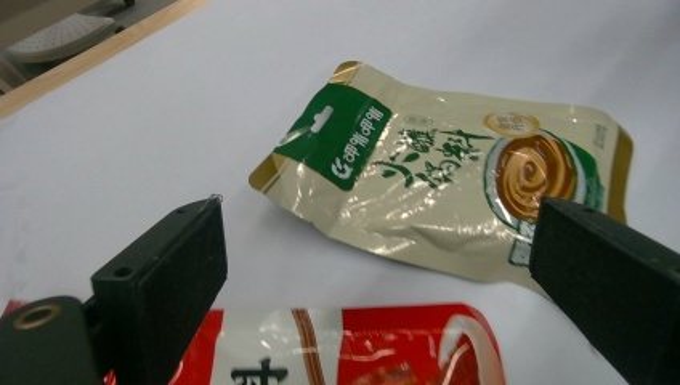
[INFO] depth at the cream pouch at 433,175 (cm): 18.6
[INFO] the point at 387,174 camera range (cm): 19.4
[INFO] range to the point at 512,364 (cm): 14.0
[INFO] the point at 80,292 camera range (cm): 18.8
